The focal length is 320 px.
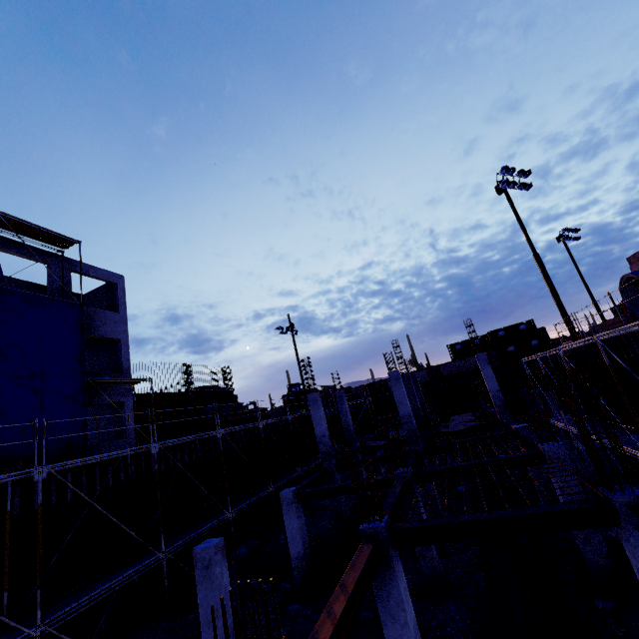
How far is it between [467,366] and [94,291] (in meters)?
42.3

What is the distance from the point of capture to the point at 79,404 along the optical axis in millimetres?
15508

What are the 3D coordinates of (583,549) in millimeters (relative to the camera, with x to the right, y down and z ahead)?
(7981, 6956, 9656)

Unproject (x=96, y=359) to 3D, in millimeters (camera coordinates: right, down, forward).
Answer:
(-15213, 2757, 21781)

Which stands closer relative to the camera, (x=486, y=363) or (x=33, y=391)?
(x=33, y=391)

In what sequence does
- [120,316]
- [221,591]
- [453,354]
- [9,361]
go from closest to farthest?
1. [221,591]
2. [9,361]
3. [120,316]
4. [453,354]

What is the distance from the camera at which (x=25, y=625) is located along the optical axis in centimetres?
864

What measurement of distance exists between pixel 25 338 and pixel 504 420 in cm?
2498

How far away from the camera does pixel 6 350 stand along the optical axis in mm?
13578

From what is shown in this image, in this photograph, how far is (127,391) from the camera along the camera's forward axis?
19.9 metres

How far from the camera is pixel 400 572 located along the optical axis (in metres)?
7.30

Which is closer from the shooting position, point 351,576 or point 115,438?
point 351,576

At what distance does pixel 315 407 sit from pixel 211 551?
10.5 meters

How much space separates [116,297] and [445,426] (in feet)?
78.0

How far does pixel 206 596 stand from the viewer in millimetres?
8578

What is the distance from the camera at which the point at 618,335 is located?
40.2 ft

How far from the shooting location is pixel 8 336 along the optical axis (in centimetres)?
1380

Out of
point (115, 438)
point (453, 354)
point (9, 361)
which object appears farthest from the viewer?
point (453, 354)

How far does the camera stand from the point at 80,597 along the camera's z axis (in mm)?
9711

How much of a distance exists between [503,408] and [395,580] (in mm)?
15845

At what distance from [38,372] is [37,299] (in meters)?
3.61

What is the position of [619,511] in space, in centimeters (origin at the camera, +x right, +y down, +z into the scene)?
(550, 352, 586)

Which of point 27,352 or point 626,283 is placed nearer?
point 626,283
